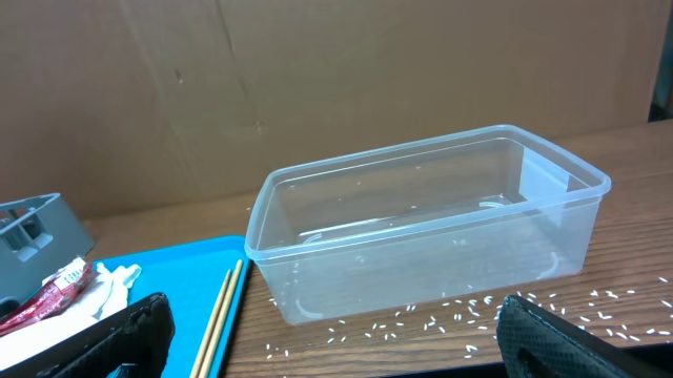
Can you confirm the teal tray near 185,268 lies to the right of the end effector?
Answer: No.
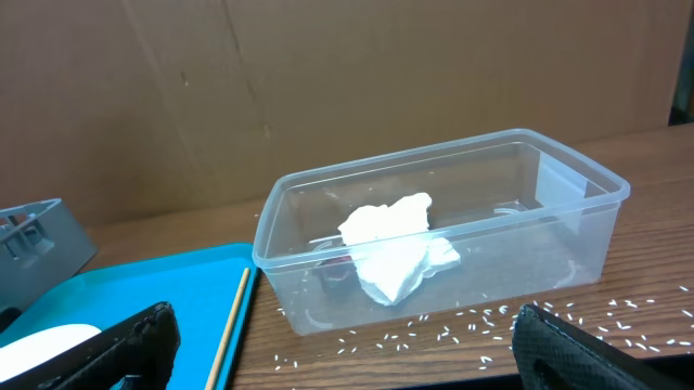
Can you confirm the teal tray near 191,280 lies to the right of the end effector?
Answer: No.
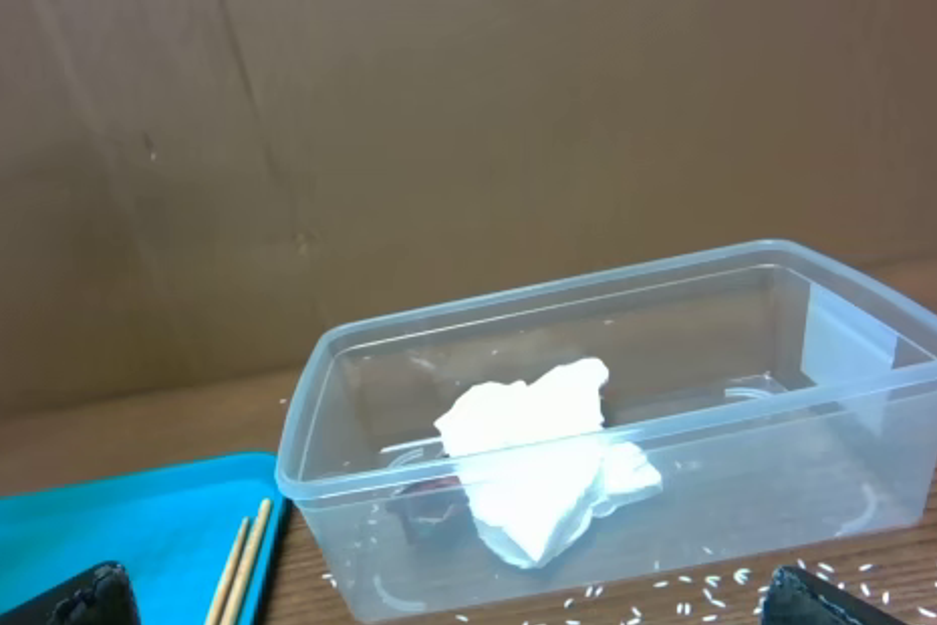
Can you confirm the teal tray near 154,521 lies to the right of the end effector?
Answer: No.
